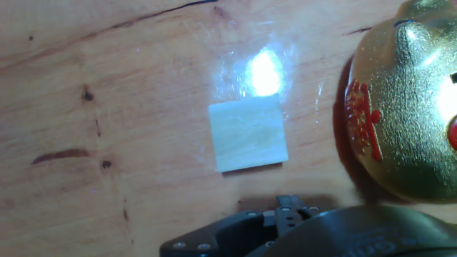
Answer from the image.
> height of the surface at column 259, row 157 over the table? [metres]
0.058 m
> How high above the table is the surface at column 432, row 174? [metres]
0.104 m
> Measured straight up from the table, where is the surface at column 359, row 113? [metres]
0.074 m
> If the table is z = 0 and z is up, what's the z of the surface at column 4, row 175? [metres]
0.000 m
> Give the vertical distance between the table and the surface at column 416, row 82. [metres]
0.110 m
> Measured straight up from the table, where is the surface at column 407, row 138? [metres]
0.105 m
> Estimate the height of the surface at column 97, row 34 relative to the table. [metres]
0.000 m
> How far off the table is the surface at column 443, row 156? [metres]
0.113 m
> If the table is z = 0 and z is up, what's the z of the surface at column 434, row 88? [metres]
0.114 m
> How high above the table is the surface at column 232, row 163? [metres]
0.058 m
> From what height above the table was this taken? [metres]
0.328 m
